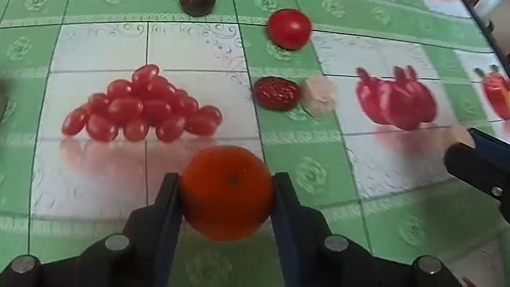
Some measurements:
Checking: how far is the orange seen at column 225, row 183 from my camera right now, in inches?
4.0
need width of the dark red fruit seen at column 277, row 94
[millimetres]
20
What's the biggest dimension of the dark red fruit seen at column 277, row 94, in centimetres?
2.9
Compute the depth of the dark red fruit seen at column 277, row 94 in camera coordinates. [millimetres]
190
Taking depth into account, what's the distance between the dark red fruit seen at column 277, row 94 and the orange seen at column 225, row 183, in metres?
0.100
